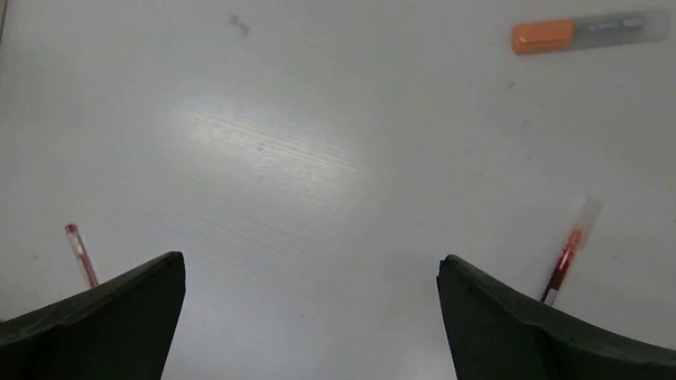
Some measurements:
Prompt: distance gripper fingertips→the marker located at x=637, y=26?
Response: 0.376 meters.

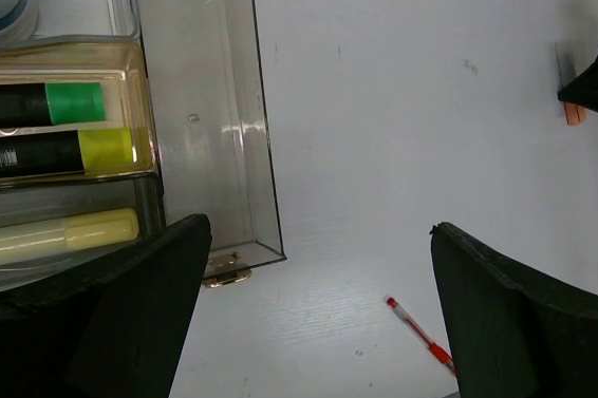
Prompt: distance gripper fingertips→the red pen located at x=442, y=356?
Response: 0.392 meters.

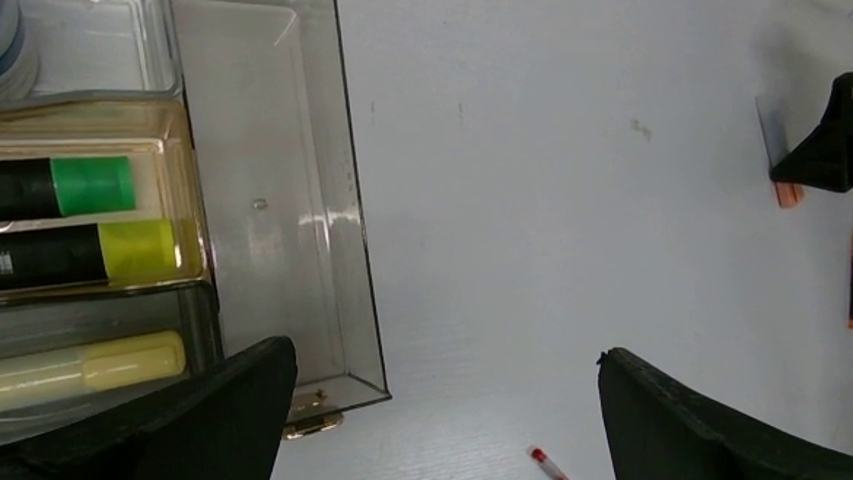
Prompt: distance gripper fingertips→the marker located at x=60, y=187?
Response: 0.226 meters.

